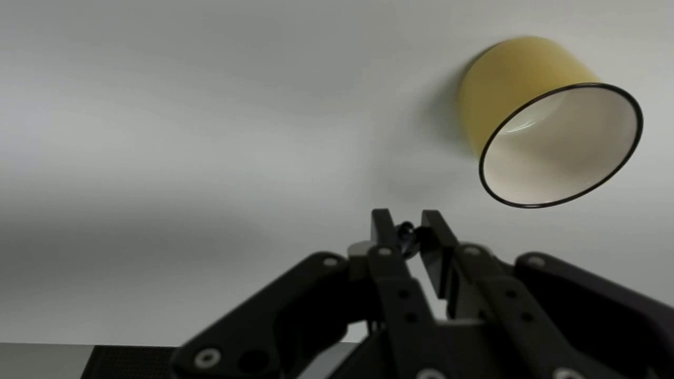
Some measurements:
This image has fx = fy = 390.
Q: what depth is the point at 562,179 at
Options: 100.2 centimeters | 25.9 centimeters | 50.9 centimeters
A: 25.9 centimeters
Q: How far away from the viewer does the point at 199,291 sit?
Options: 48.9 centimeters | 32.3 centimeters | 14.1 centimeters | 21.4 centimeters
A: 48.9 centimeters
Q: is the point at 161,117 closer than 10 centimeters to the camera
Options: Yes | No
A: No
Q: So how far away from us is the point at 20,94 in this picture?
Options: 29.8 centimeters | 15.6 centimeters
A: 29.8 centimeters
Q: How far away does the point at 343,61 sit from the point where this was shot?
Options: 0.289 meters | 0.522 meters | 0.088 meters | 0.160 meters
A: 0.289 meters
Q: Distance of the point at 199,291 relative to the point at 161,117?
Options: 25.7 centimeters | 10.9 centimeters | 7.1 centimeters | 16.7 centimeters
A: 25.7 centimeters
